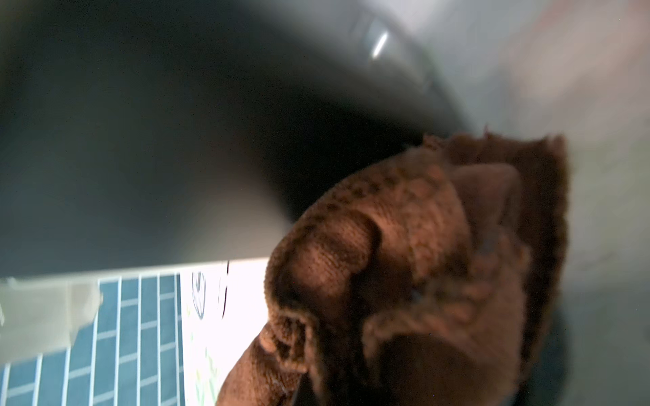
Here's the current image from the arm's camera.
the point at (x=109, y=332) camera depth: 560 millimeters
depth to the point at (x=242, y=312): 282 millimeters
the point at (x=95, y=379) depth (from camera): 523 millimeters
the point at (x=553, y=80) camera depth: 75 millimeters
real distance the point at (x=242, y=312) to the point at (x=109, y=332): 538 millimeters
